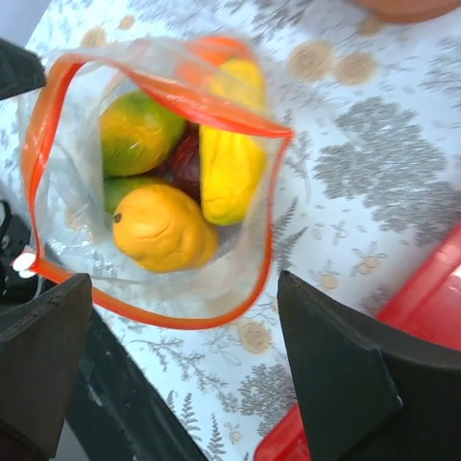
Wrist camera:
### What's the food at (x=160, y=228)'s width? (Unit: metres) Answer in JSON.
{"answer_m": 0.078}

